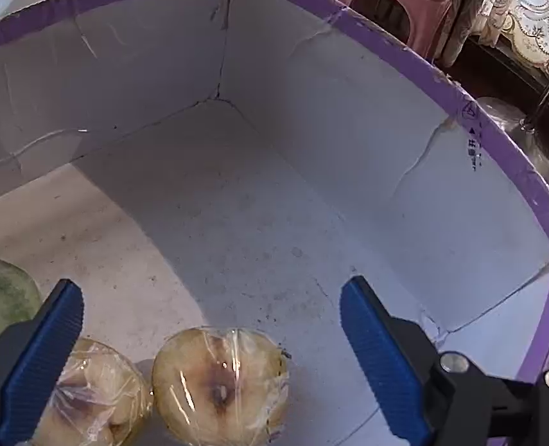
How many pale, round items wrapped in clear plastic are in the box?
There are two pale, round items wrapped in clear plastic.
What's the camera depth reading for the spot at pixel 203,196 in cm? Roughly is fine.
24
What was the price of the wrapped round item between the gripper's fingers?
The photo can't tell that.
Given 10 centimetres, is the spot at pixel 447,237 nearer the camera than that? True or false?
false
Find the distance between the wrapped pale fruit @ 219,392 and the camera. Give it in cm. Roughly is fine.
16
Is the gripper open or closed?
The gripper is open.
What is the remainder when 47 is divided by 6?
The remainder is 5.
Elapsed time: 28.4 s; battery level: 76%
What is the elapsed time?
28.4 s
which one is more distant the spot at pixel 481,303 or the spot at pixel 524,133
spot at pixel 524,133
